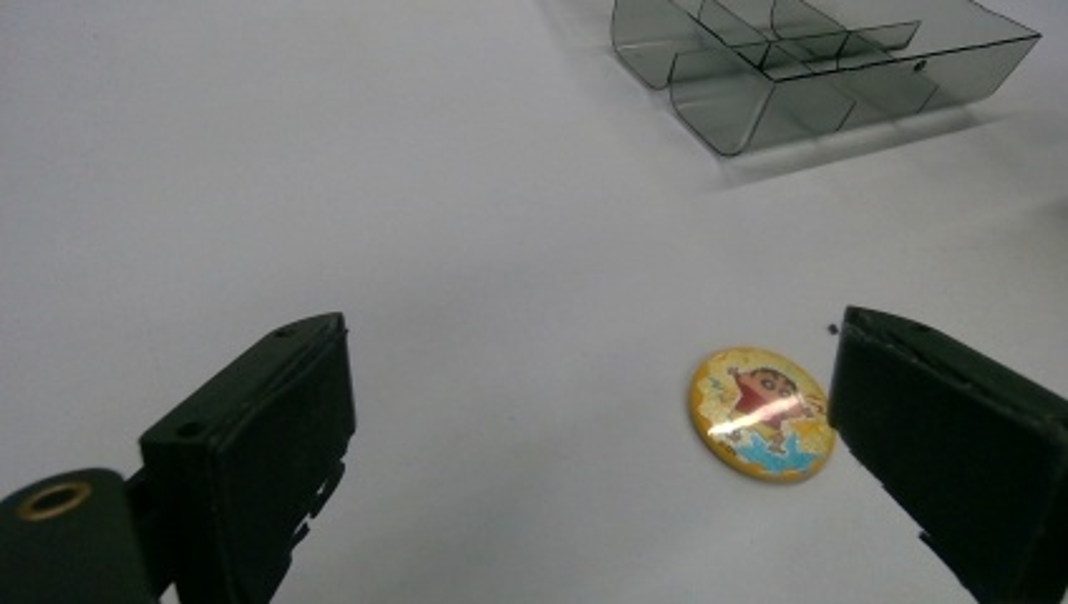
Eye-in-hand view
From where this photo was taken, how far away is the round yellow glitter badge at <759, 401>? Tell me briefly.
The round yellow glitter badge at <759, 401> appears at a camera distance of 169 millimetres.
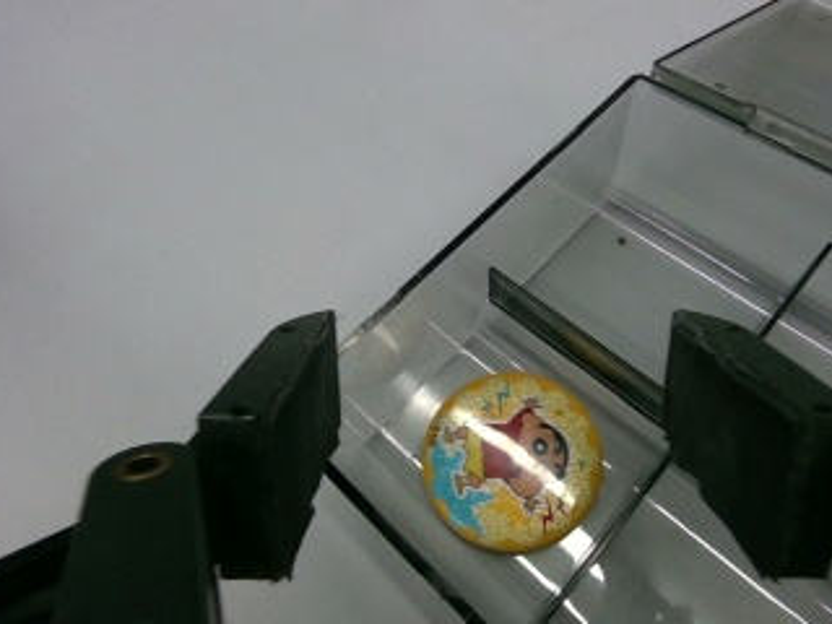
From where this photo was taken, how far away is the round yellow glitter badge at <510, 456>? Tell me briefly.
The round yellow glitter badge at <510, 456> appears at a camera distance of 137 millimetres.
